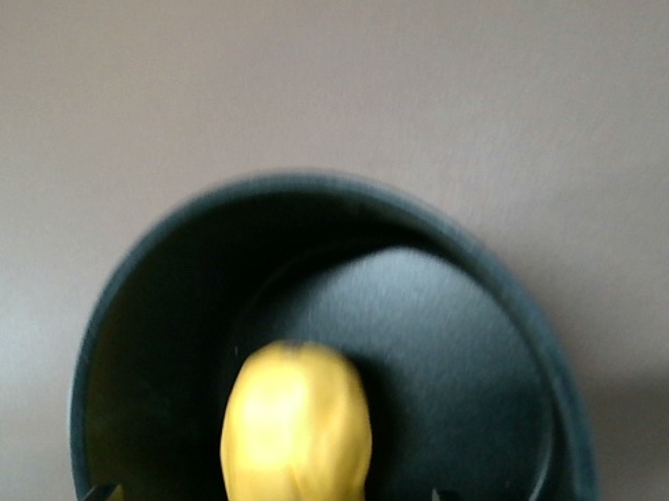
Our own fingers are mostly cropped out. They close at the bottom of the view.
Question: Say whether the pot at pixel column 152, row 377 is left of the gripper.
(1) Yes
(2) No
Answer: (1)

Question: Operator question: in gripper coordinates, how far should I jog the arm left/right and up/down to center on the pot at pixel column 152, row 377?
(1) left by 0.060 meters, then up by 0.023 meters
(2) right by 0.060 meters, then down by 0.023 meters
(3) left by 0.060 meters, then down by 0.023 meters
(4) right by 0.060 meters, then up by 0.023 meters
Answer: (1)

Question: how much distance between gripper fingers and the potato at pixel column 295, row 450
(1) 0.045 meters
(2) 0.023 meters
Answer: (2)

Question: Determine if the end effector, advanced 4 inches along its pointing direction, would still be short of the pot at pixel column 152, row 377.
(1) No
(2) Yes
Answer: (1)

